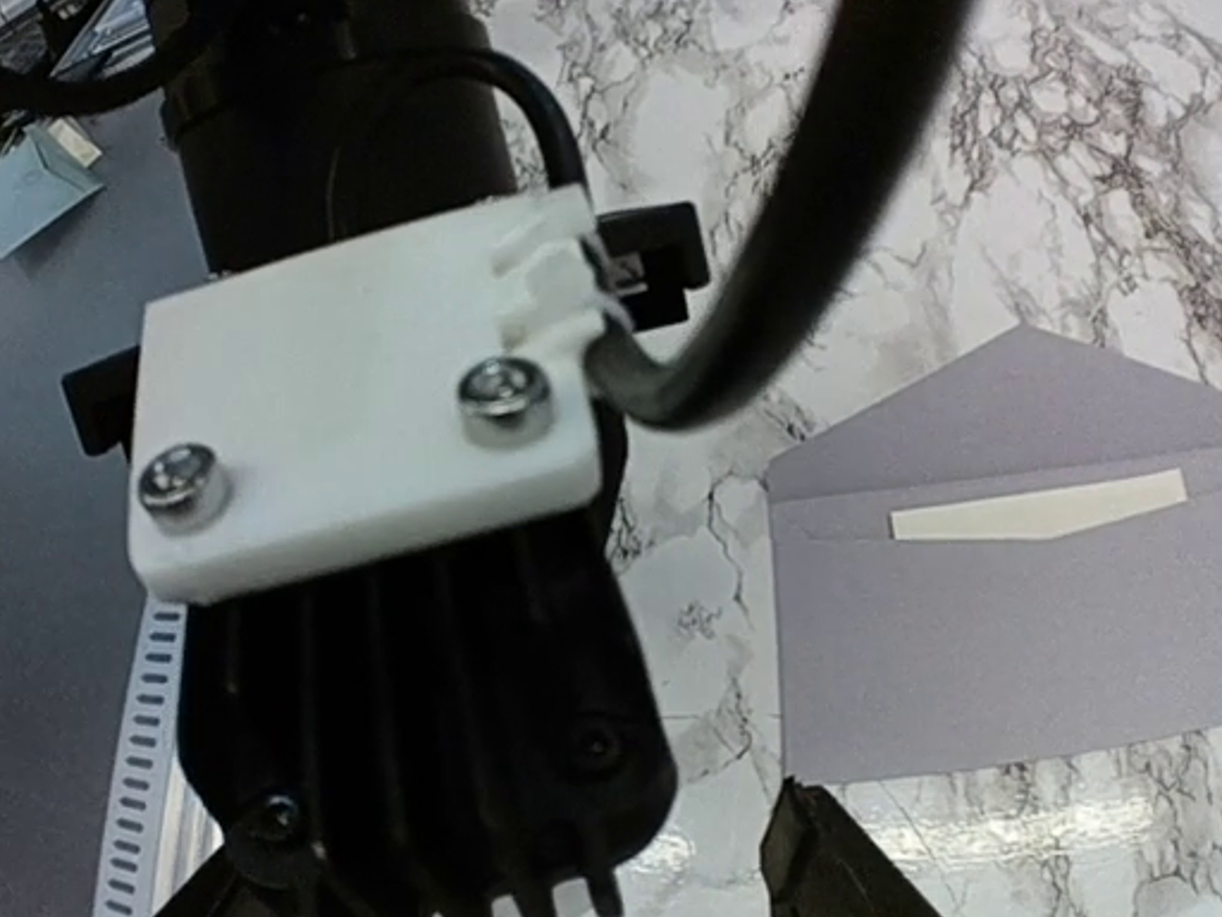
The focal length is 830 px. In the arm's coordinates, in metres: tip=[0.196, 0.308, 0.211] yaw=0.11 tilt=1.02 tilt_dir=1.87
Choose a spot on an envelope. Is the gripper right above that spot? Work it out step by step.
Envelope: at (939, 657)
Going straight down, the gripper lands at: (516, 857)
Gap right in the picture ≈ 0.100 m
Gap up in the picture ≈ 0.061 m
Picture right, in the arm's axes = (cos(yaw), sin(yaw)) = (cos(0.11), sin(0.11)) = (0.994, 0.110)
Picture up, in the arm's axes = (-sin(yaw), cos(yaw)) = (-0.110, 0.994)
Move = gap right × picture right + gap up × picture up = 0.100 × (0.994, 0.110) + 0.061 × (-0.110, 0.994) = (0.093, 0.072) m
New position = tip + move = (0.196, 0.308) + (0.093, 0.072) = (0.289, 0.380) m
Length of the move = √(0.093² + 0.072²) = 0.118 m
Lined up (within 0.02 m)? 0.118 ≥ 0.02, so no
